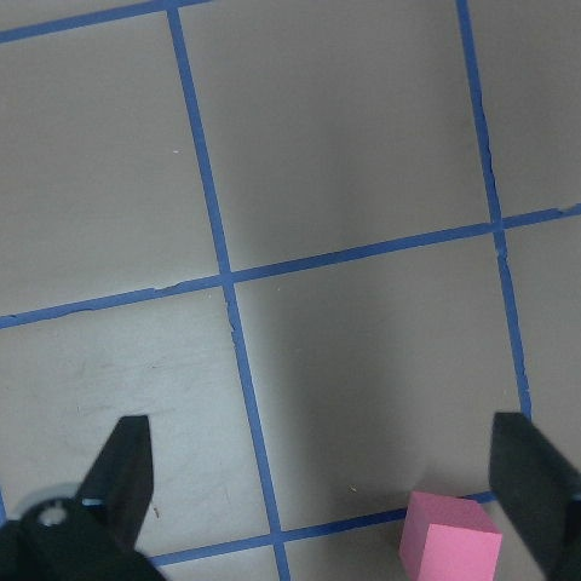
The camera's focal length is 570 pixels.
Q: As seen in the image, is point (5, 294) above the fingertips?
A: Yes.
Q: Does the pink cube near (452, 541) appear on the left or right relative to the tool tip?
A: Going by the photo, right.
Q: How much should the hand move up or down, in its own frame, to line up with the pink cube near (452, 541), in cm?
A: Should be 21.7 cm down.
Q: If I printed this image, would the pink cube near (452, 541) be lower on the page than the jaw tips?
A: Yes.
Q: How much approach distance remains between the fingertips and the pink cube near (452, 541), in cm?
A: The pink cube near (452, 541) is 25.2 cm ahead.
